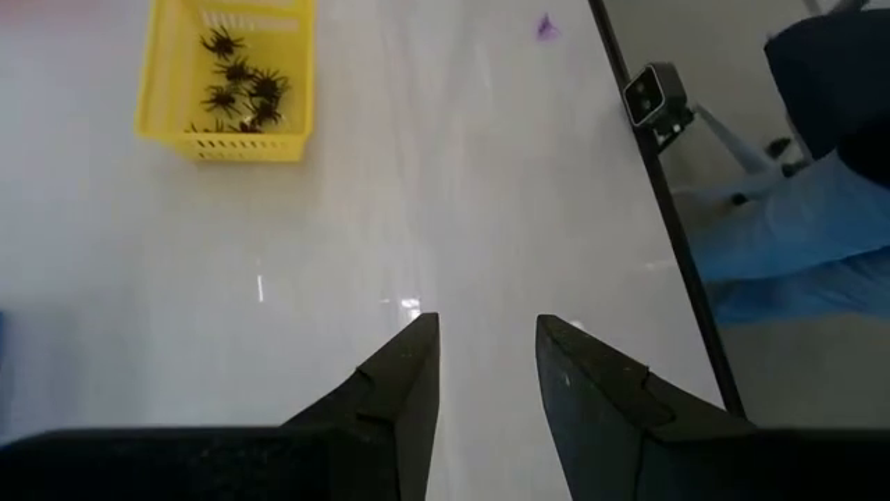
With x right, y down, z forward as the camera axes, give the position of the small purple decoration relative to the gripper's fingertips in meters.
(0.092, -0.247, 0.349)
